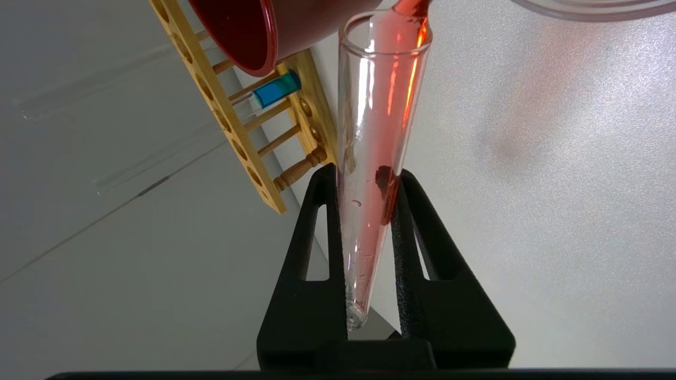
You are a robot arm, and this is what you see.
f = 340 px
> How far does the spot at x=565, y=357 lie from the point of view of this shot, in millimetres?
252
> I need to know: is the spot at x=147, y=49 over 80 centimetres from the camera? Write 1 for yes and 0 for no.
0
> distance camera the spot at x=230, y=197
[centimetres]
55.9
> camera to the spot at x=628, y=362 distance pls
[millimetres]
204
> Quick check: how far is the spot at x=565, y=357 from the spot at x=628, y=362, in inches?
2.1
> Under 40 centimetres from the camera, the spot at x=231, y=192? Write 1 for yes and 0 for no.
0
